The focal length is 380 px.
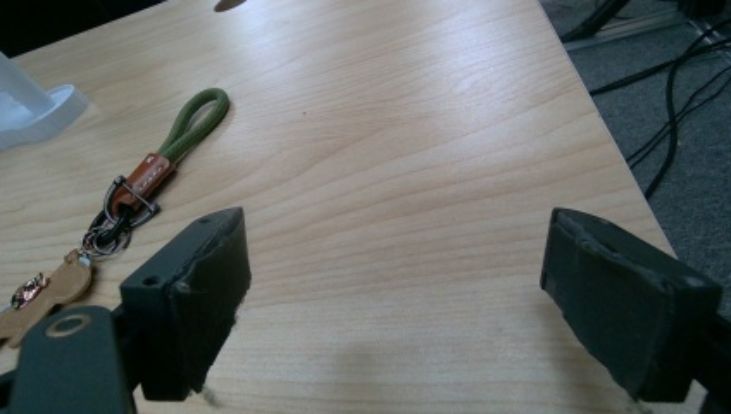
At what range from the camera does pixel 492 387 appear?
0.099 metres

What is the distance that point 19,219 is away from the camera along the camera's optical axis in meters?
0.237

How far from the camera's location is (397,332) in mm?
117

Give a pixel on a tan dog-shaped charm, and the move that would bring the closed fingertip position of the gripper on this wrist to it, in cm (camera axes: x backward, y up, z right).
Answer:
(42, 299), offset (-6.0, -3.6, -15.8)

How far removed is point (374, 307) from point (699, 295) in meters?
0.084

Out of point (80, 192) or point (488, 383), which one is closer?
point (488, 383)

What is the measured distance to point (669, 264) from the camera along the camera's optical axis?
6.4cm

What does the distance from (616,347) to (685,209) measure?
94.7cm

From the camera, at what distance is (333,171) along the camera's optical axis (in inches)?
6.74

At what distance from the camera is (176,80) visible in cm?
29.7

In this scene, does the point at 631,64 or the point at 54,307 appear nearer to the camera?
the point at 54,307

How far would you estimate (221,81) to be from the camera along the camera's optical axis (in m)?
0.269

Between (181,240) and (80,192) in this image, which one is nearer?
(181,240)

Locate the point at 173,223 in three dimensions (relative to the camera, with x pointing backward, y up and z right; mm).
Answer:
(-185, -8, -95)

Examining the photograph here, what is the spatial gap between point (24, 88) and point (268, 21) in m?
0.201

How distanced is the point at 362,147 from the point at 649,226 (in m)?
0.112

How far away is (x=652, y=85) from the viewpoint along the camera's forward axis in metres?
1.005

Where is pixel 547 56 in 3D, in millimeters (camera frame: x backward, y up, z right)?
(-175, 71, 86)
